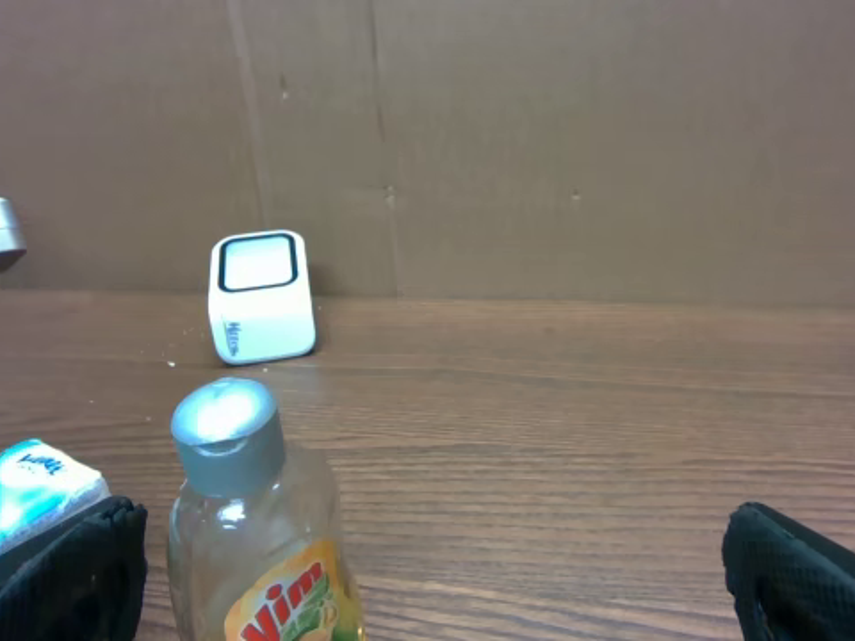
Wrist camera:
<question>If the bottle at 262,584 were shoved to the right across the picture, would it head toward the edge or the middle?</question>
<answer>The middle</answer>
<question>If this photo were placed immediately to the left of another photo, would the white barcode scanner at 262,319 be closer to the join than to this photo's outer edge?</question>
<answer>No</answer>
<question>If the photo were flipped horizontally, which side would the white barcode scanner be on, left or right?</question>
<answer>Right</answer>
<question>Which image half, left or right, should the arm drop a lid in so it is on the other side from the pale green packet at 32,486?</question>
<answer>Right</answer>
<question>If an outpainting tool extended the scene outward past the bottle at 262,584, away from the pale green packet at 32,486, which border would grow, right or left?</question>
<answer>Right</answer>
